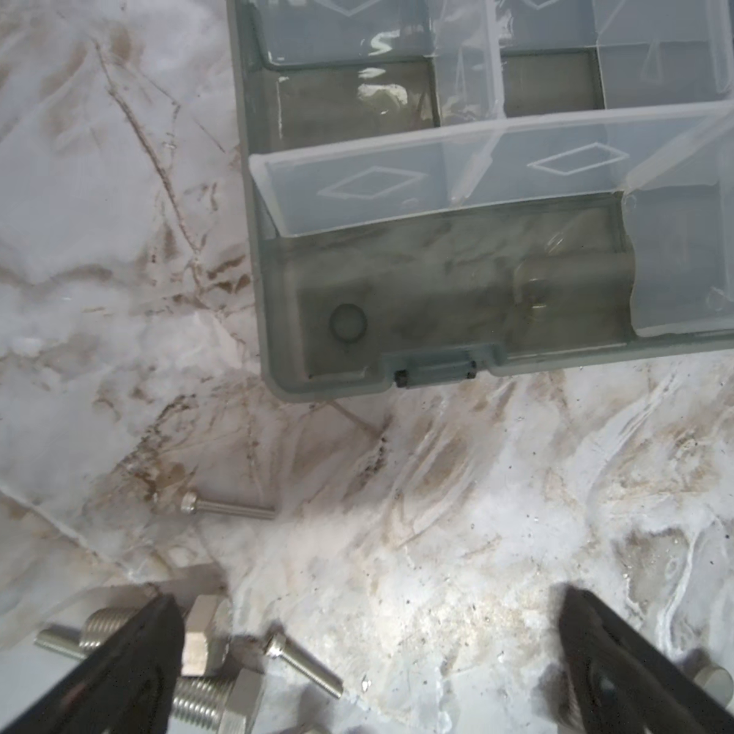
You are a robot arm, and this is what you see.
Input: In the camera frame (x right, y up, z backward), what are the coordinates of the nut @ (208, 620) if the origin is placed at the point where the gripper's fingertips meet? Use centimetres.
Output: -5.8, -2.6, -5.1
Input: hey, could you tell me where the screw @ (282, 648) is compared to the gripper's fingertips? i'd like x, y, z in centimetres, with the camera's axes being x right, y up, z backward.
Output: -3.6, -4.5, -6.8
